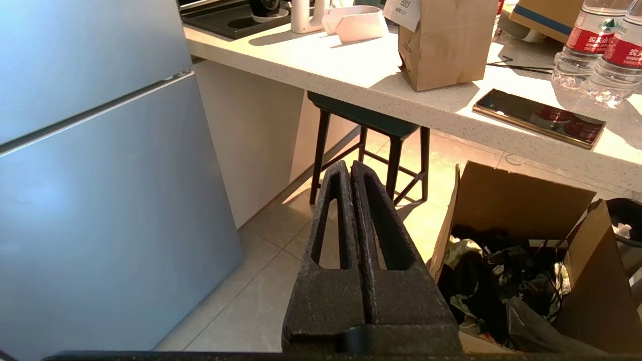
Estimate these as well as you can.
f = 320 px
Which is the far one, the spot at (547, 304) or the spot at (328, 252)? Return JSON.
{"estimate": "spot at (328, 252)"}
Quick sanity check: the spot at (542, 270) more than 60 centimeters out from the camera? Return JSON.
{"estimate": true}
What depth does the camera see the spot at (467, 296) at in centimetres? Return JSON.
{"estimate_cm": 98.2}
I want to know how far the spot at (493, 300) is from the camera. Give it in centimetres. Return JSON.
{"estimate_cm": 99.4}
